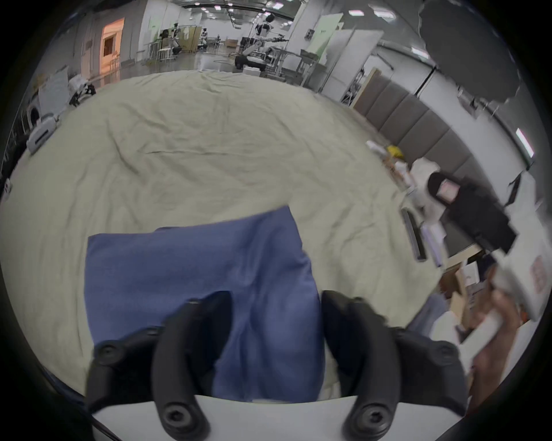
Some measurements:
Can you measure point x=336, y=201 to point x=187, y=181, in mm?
Roughly 253 mm.
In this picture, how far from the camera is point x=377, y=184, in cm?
Roughly 39.8 cm.
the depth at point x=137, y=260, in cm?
Roughly 12.2 cm.
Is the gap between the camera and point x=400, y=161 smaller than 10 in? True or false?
False.
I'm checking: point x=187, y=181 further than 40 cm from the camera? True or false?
False.
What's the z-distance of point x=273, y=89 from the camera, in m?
Roughly 0.564 m.
